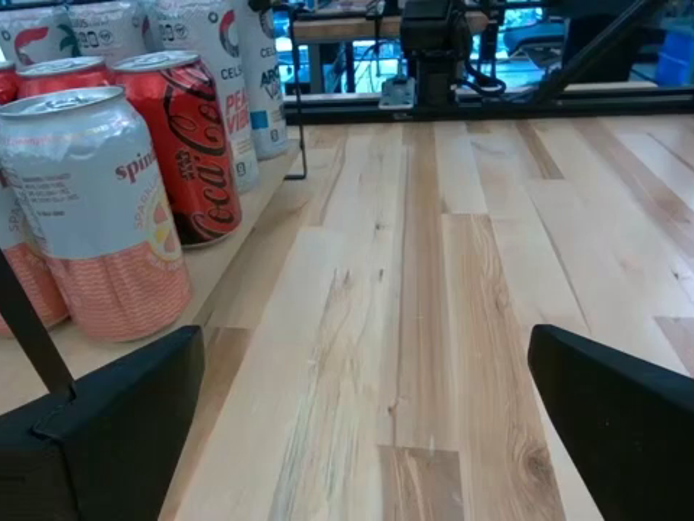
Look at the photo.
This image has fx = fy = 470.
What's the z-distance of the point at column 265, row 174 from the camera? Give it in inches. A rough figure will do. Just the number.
18
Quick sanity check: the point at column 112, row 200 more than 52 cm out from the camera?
no
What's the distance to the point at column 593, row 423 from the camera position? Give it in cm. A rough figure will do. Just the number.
9
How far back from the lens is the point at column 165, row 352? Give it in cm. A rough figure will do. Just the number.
9
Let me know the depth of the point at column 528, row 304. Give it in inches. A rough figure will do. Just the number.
14
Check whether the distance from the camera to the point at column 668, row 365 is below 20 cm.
no
